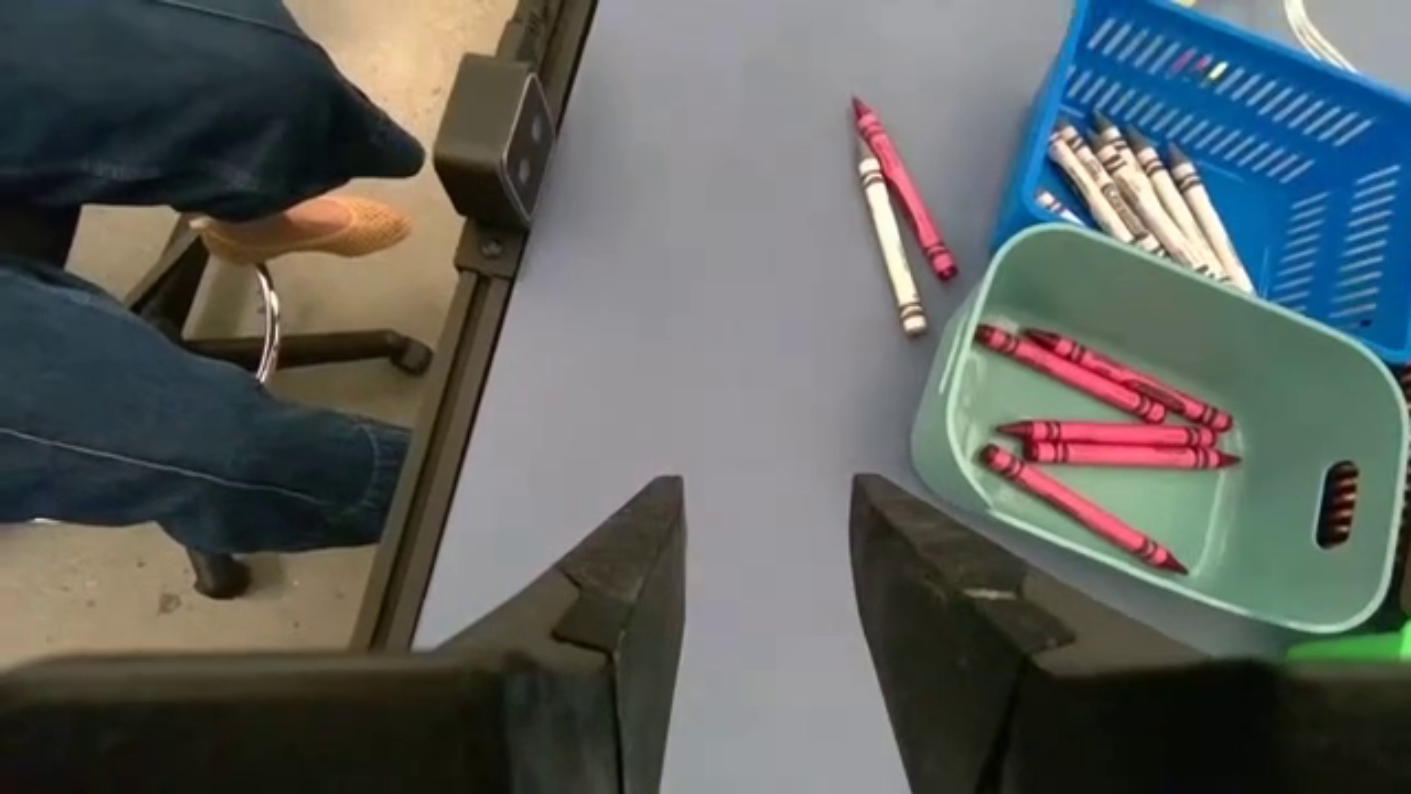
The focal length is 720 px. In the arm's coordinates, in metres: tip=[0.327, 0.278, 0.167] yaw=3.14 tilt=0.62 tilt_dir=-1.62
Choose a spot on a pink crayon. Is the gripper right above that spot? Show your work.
Pink crayon: at (869, 124)
Where the gripper would land: (720, 559)
Gap right in the picture ≈ 0.065 m
Gap up in the picture ≈ 0.181 m
Picture right, in the arm's axes = (cos(yaw), sin(yaw)) = (cos(3.14), sin(3.14)) = (-1.000, 0.002)
Picture up, in the arm's axes = (-sin(yaw), cos(yaw)) = (-0.002, -1.000)
Move = gap right × picture right + gap up × picture up = 0.065 × (-1.000, 0.002) + 0.181 × (-0.002, -1.000) = (-0.065, -0.181) m
New position = tip + move = (0.327, 0.278) + (-0.065, -0.181) = (0.262, 0.097) m
Distance to move = √((-0.065)² + (-0.181)²) = 0.192 m
Lined up (within 0.02 m)? 0.192 ≥ 0.02, so no
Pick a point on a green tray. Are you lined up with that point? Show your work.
Green tray: at (1306, 389)
Where the gripper would land: (720, 559)
Gap right in the picture ≈ 0.219 m
Gap up in the picture ≈ 0.061 m
Picture right, in the arm's axes = (cos(yaw), sin(yaw)) = (cos(3.14), sin(3.14)) = (-1.000, 0.002)
Picture up, in the arm's axes = (-sin(yaw), cos(yaw)) = (-0.002, -1.000)
Move = gap right × picture right + gap up × picture up = 0.219 × (-1.000, 0.002) + 0.061 × (-0.002, -1.000) = (-0.219, -0.061) m
New position = tip + move = (0.327, 0.278) + (-0.219, -0.061) = (0.108, 0.217) m
Distance to move = √((-0.219)² + (-0.061)²) = 0.227 m
Lined up (within 0.02 m)? 0.227 ≥ 0.02, so no
